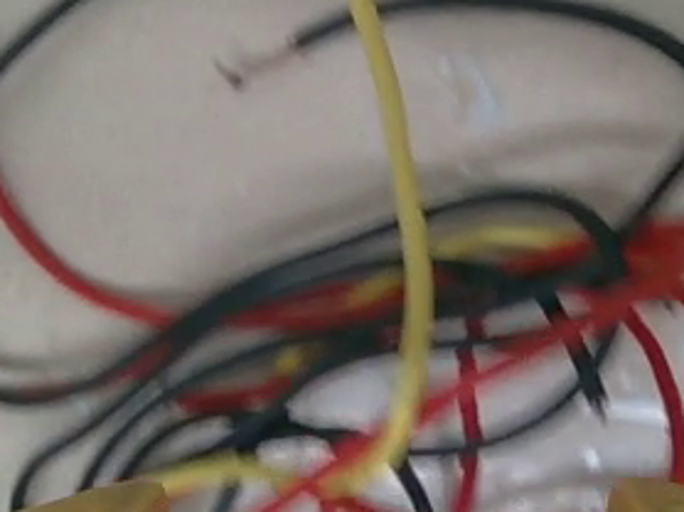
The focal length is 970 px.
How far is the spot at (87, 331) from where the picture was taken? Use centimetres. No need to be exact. 21 centimetres
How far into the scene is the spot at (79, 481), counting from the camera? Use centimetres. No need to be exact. 22 centimetres
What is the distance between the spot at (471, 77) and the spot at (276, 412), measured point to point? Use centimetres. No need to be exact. 7 centimetres
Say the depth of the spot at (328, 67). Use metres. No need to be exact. 0.18 metres
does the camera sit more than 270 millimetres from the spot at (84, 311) no
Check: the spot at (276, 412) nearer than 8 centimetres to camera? no
